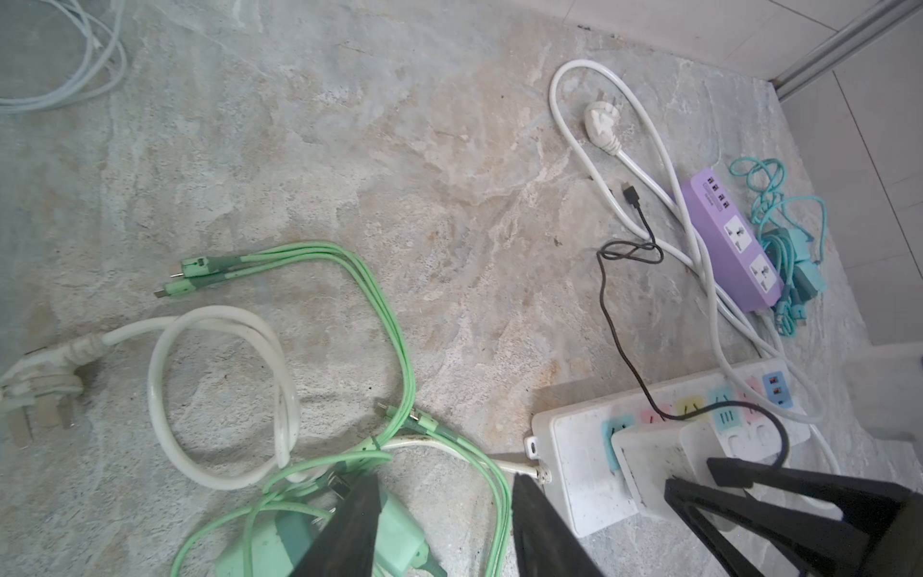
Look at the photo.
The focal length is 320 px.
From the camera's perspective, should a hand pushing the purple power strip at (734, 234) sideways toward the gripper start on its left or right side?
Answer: right
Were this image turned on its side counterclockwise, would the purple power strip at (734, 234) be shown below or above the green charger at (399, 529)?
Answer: above
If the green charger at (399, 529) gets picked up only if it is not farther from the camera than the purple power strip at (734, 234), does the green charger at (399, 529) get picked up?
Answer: yes
